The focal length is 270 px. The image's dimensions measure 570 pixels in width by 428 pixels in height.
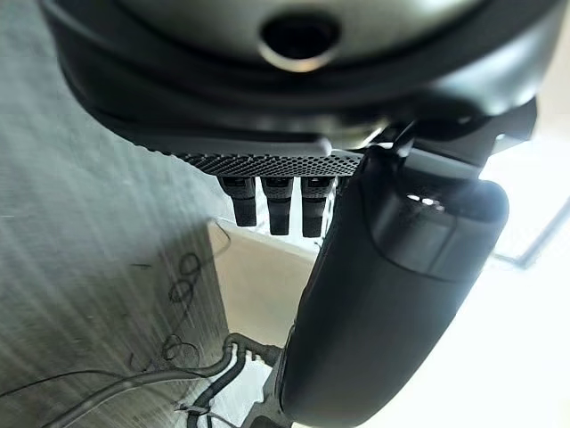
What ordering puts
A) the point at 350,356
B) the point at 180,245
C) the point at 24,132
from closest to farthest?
the point at 350,356
the point at 24,132
the point at 180,245

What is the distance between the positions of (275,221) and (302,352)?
0.13 metres

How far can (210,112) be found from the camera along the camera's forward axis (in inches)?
2.54

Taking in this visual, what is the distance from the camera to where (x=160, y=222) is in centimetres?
97.1

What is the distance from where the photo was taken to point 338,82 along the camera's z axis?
0.06m

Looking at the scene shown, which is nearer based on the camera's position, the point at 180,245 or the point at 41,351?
the point at 41,351

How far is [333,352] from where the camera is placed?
7.4 centimetres

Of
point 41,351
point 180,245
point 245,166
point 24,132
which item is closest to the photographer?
point 245,166

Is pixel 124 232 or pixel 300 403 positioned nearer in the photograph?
pixel 300 403

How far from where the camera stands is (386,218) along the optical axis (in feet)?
0.19

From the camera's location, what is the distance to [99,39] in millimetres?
51

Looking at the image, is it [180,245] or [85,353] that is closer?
[85,353]

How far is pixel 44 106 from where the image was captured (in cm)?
57.9

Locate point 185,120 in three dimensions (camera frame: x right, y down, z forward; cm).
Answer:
(-2.8, -2.6, 6.7)

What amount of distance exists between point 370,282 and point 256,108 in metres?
0.05

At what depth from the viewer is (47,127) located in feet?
1.95

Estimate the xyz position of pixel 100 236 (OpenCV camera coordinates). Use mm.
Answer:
(-574, 36, 781)

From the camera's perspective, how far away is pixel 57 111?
60.4 centimetres

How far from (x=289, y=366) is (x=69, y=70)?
9.7cm

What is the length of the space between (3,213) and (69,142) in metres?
0.21

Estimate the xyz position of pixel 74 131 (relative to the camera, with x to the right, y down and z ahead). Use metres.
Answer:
(-0.541, -0.225, 0.647)

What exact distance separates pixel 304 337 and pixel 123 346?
1.16 metres

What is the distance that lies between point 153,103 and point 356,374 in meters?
0.09
